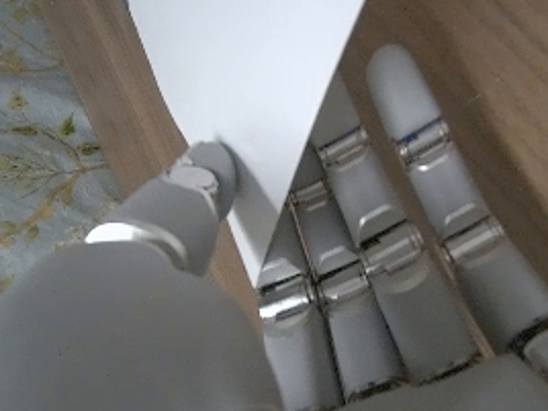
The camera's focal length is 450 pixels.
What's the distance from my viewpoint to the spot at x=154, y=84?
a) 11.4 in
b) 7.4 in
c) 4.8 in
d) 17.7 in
d)
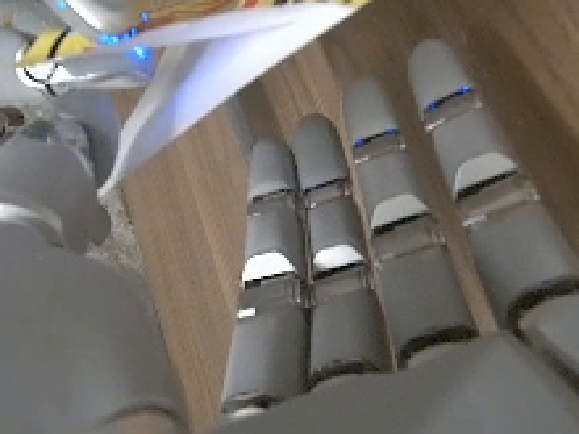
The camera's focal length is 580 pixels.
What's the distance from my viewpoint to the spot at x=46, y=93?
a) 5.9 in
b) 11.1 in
a)
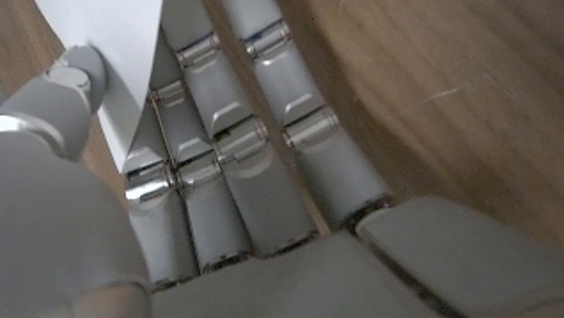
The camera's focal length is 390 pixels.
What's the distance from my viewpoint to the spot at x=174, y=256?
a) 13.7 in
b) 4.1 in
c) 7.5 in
b)
